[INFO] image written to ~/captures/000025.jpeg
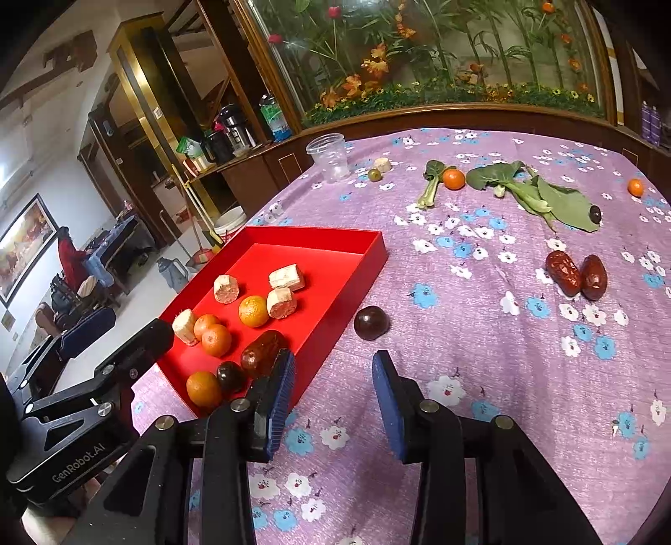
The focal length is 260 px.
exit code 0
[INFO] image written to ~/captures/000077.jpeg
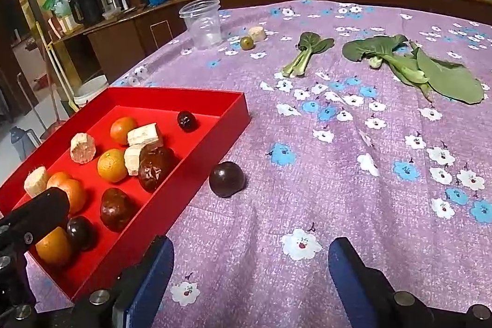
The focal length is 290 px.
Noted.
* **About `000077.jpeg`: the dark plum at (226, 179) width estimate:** 28 mm.
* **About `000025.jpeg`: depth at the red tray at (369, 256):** 237 mm.
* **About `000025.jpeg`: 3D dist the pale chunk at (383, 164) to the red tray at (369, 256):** 280 mm.
